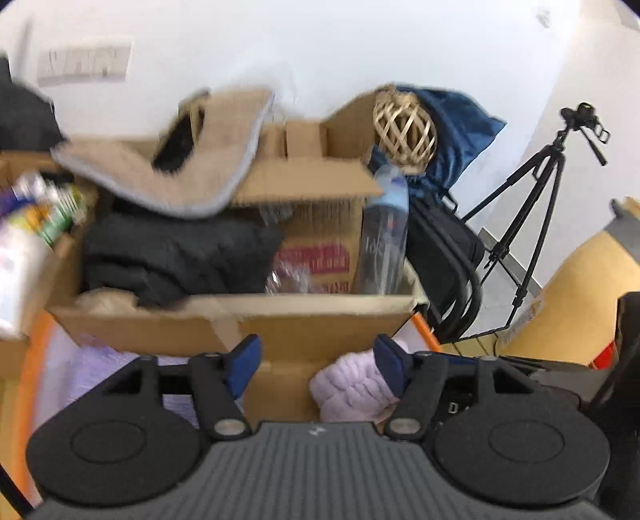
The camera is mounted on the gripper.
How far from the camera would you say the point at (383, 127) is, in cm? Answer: 60.1 centimeters
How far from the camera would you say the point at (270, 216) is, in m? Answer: 0.385 meters
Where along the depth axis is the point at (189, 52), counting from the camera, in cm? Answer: 47.5 centimeters
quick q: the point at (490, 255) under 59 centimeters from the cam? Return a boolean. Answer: false
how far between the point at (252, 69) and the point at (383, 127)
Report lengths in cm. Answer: 31.9 centimeters
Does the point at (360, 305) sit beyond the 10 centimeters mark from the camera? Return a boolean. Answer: true
